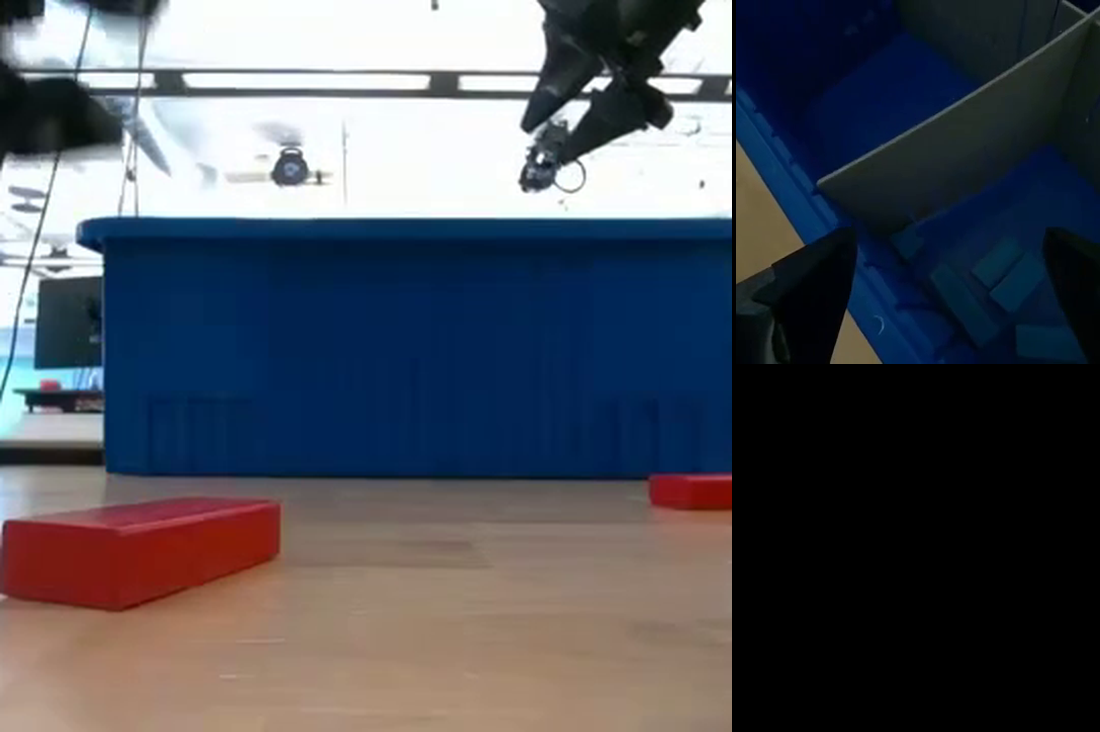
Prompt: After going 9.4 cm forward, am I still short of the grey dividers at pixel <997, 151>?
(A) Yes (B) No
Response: (A)

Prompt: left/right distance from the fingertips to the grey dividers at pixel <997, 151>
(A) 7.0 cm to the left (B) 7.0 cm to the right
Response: (B)

